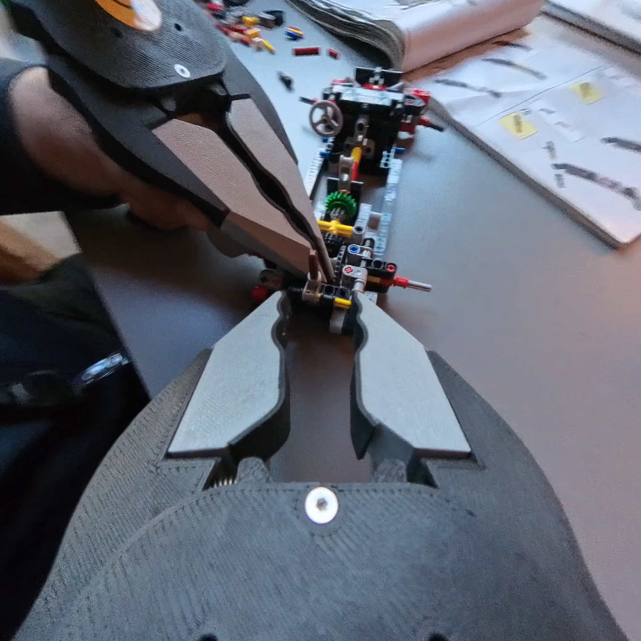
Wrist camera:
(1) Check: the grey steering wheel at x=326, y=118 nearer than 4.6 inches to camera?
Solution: No
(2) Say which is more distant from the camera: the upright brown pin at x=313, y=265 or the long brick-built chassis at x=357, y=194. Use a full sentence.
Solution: Measured from the camera, the farther of the upright brown pin at x=313, y=265 and the long brick-built chassis at x=357, y=194 is the long brick-built chassis.
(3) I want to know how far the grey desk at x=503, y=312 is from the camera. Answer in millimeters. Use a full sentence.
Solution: The distance from the camera to the grey desk at x=503, y=312 is 178 millimeters.
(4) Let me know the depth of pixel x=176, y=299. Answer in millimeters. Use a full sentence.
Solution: In this image, the depth of pixel x=176, y=299 is roughly 185 millimeters.
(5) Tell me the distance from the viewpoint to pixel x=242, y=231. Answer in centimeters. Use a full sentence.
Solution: The estimated depth of pixel x=242, y=231 from the camera is 12.7 centimeters.
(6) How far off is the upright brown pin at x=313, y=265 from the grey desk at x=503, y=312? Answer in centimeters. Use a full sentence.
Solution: Going straight from the grey desk at x=503, y=312 to the upright brown pin at x=313, y=265 covers 13.2 centimeters.
